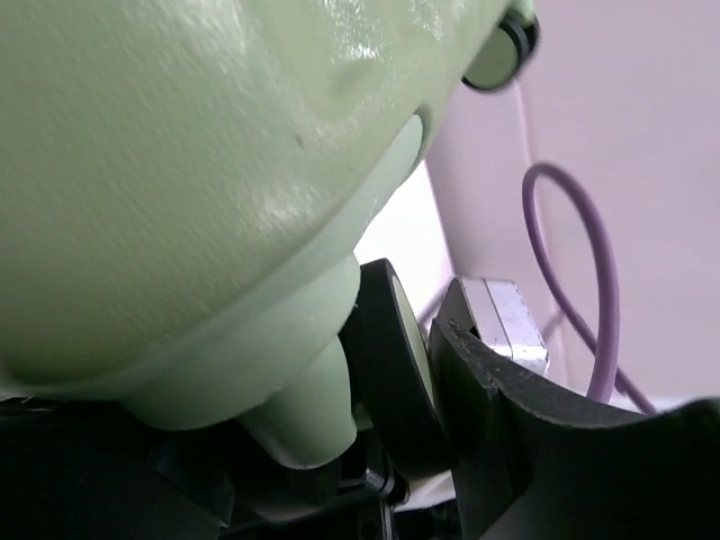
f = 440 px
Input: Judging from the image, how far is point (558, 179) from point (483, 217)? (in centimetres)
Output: It's about 12.8 cm.
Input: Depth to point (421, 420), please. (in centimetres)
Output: 11.2 cm or so.
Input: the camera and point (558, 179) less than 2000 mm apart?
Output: yes
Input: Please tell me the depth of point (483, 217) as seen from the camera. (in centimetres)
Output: The camera is 71.9 cm from point (483, 217).
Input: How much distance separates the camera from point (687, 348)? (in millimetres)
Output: It's about 634 mm away.
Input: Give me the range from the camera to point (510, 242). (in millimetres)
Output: Looks like 712 mm.
